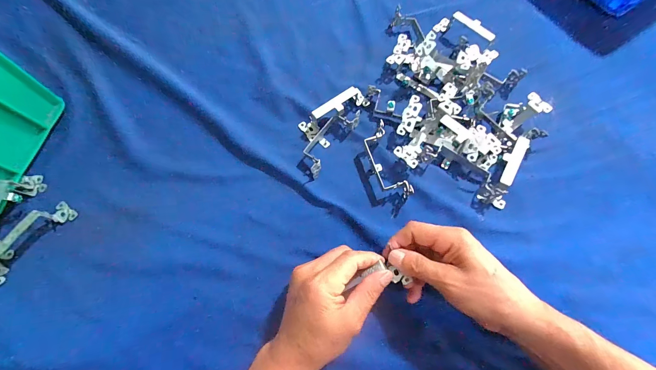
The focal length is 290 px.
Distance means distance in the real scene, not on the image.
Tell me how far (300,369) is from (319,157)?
24.2 cm

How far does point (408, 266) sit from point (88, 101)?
48.4cm

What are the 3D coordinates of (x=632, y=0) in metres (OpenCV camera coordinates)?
(0.459, -0.278, 0.432)

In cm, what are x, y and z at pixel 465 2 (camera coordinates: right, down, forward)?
(22.8, -30.2, 47.5)

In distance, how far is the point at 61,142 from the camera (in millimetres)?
391

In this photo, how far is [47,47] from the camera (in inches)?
17.70

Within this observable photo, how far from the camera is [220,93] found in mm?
416

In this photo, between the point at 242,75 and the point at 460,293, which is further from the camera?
the point at 242,75

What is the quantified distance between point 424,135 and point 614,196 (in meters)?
0.264

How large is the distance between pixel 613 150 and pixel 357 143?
35.0cm

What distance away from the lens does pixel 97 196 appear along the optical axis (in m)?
0.369

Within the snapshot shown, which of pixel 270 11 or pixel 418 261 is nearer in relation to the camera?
pixel 418 261

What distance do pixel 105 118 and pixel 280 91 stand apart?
246 mm

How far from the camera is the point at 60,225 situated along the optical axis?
349 millimetres

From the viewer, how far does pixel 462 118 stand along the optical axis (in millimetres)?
376

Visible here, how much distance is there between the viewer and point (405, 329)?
328 mm

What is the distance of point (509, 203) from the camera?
36.1 cm

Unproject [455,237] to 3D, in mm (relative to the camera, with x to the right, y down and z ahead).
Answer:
(120, 50, 270)

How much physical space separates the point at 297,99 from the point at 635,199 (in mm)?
472

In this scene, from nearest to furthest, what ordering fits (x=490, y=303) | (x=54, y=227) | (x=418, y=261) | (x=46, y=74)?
(x=490, y=303)
(x=418, y=261)
(x=54, y=227)
(x=46, y=74)

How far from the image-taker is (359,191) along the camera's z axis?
37.2 centimetres

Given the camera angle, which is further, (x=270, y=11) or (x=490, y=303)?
(x=270, y=11)

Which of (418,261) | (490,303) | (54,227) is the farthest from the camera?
(54,227)
